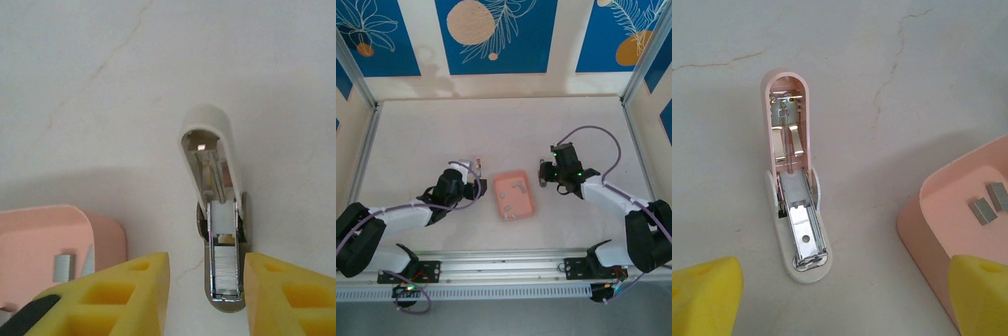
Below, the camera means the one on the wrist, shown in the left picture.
Operator: How far sideways, vertically and forward or back is the pale ridged strip at column 224, row 269 from the tool tip?
Robot: The pale ridged strip at column 224, row 269 is 0.4 in to the right, 1.8 in down and 1.6 in forward.
Operator: In gripper-forward terms, how far away is the white stapler at column 219, row 179 from the tips?
Robot: Something like 2.1 in.
